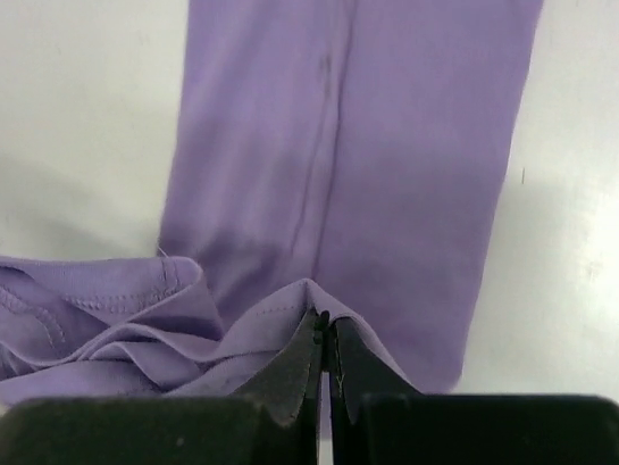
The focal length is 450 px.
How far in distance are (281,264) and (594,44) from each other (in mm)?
195

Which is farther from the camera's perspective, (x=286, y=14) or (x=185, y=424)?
(x=286, y=14)

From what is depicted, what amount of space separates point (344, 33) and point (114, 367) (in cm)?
20.7

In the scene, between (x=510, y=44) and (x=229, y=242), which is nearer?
(x=510, y=44)

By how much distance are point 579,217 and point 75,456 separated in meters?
0.23

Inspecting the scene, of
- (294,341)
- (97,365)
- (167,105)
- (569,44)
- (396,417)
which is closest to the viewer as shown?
(396,417)

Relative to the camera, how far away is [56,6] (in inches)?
14.14

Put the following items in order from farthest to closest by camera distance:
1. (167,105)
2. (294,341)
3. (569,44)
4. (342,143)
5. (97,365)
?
(167,105)
(342,143)
(569,44)
(97,365)
(294,341)

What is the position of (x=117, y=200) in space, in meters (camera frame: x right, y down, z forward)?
(-0.142, -0.023, 0.334)

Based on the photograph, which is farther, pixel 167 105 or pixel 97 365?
pixel 167 105

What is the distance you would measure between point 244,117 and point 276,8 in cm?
6.7

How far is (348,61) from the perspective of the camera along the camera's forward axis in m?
0.25

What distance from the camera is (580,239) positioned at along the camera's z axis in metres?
0.20

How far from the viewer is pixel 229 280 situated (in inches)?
11.16

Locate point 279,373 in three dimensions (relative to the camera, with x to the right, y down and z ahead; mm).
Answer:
(-6, 29, 90)

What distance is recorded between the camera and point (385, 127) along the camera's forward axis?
0.800 ft

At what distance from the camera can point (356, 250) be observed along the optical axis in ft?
0.82

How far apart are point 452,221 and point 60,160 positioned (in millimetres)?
306

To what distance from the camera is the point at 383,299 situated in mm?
244

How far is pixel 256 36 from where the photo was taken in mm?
280

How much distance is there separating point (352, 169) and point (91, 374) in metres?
0.16

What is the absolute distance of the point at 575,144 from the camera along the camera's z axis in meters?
0.20

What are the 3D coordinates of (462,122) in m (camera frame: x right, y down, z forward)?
(0.079, -0.056, 0.227)
